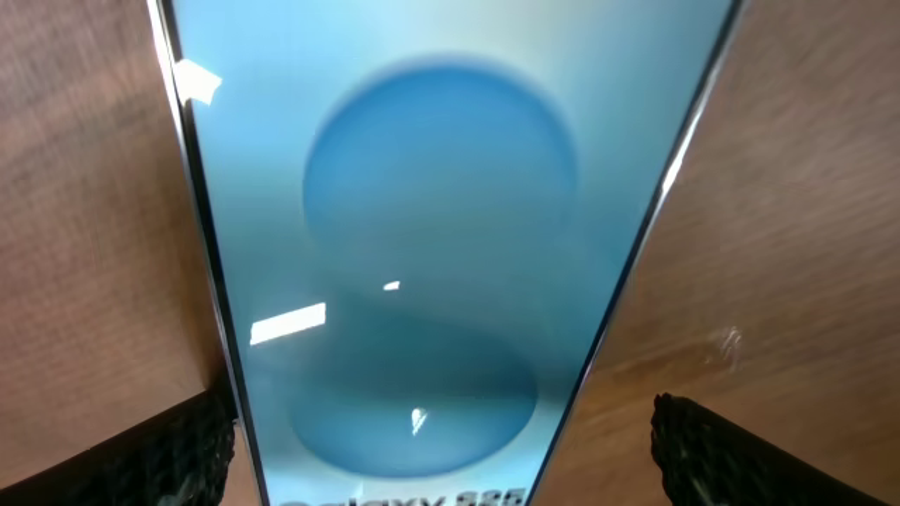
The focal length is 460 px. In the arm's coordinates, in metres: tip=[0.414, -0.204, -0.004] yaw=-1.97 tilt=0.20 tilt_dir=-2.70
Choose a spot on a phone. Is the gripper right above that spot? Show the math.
Phone: pixel (436, 141)
Where the gripper would land: (446, 415)
Offset right in the picture ≈ -0.001 m
Offset up in the picture ≈ 0.060 m
Picture right, in the arm's axes = (cos(yaw), sin(yaw)) = (cos(-1.97), sin(-1.97)) = (-0.389, -0.921)
Picture up, in the arm's axes = (-sin(yaw), cos(yaw)) = (0.921, -0.389)
Move = offset right × picture right + offset up × picture up = -0.001 × (-0.389, -0.921) + 0.060 × (0.921, -0.389) = (0.056, -0.022) m
Target = tip + move = (0.414, -0.204) + (0.056, -0.022) = (0.470, -0.226) m
Distance to move = √(0.056² + (-0.022)²) = 0.060 m
Lined up (within 0.02 m)? 0.060 ≥ 0.02, so no
